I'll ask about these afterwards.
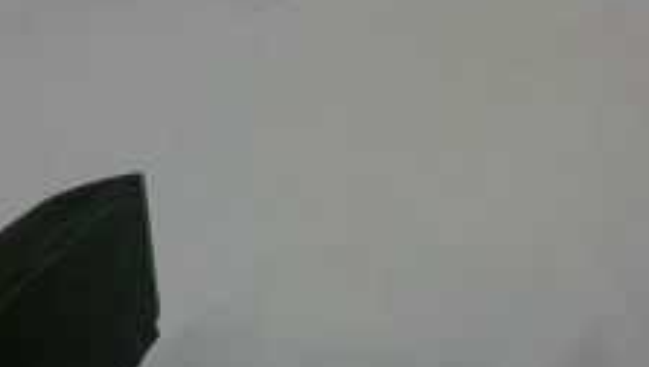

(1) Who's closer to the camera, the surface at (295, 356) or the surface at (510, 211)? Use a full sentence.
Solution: Of the surface at (295, 356) and the surface at (510, 211), the one in front from the camera's view is the surface at (295, 356).
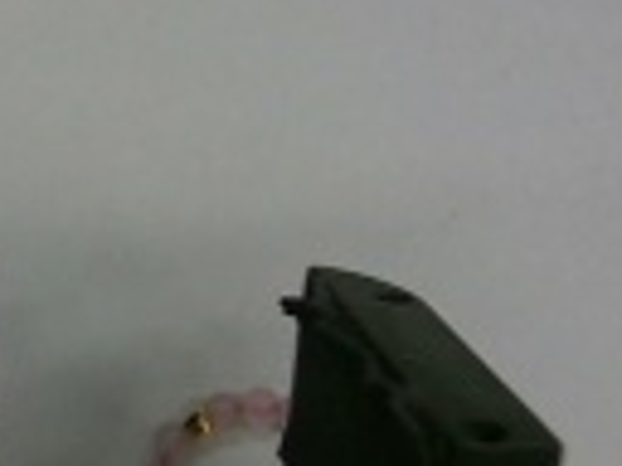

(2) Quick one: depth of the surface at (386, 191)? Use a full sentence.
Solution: The distance between the lens and the surface at (386, 191) is 5.8 inches.
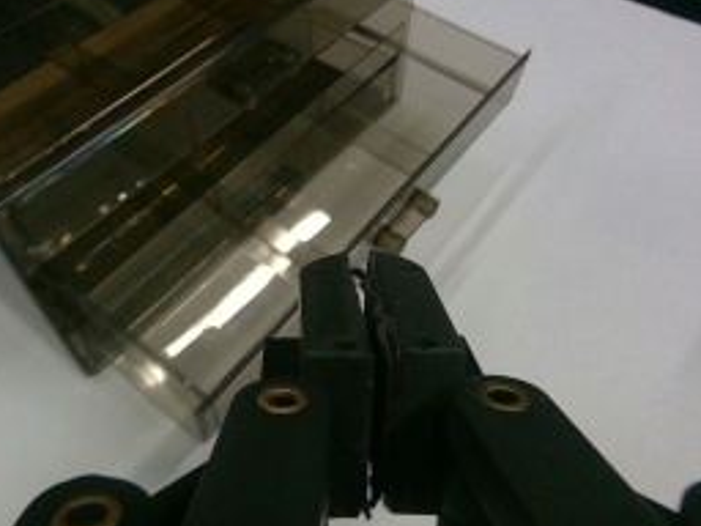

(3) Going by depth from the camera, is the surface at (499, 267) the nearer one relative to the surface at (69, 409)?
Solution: No.
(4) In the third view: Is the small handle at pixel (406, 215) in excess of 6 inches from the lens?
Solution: Yes.
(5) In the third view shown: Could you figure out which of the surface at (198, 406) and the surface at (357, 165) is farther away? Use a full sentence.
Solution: Of the surface at (198, 406) and the surface at (357, 165), the more remote from the camera is the surface at (357, 165).
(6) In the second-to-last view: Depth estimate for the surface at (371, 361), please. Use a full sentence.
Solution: Measured from the camera, the surface at (371, 361) is 3.4 inches away.
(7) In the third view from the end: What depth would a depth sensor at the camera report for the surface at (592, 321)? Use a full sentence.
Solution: Relative to the camera, the surface at (592, 321) sits at a depth of 6.2 inches.
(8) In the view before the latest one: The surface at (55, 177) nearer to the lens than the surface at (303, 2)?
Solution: Yes.
